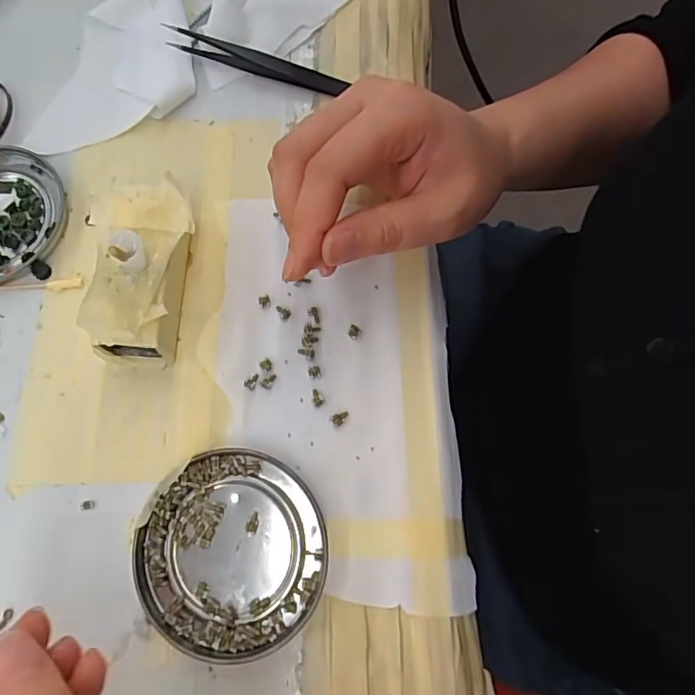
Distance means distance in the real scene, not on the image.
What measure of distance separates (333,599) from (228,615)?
44 mm

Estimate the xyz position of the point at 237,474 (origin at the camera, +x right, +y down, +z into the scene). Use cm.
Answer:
(-5.0, 5.6, 24.1)

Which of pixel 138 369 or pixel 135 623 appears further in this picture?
pixel 138 369

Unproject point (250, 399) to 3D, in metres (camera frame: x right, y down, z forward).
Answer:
(-0.046, 0.023, 0.249)

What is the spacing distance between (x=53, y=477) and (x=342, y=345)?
146mm

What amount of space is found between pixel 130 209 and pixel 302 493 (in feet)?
0.494

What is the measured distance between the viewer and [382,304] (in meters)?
0.265

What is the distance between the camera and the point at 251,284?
262 mm

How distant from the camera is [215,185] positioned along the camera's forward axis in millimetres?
275

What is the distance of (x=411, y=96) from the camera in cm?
20.0

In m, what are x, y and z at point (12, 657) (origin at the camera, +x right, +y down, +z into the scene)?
(-0.093, 0.085, 0.146)

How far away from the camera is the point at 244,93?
291 millimetres

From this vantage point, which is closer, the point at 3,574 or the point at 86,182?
the point at 3,574

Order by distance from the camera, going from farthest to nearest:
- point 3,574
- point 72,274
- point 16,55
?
1. point 16,55
2. point 72,274
3. point 3,574

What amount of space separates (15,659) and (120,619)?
0.281ft

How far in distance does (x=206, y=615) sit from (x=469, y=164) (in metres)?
0.216

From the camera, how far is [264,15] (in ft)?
0.976

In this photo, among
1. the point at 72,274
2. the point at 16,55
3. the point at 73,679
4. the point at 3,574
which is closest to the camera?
the point at 73,679

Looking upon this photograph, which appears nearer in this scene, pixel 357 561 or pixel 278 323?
pixel 357 561

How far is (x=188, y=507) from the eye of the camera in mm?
235

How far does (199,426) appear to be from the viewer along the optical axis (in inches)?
9.64

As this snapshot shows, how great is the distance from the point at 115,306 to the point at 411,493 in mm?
153

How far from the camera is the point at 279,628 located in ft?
0.745
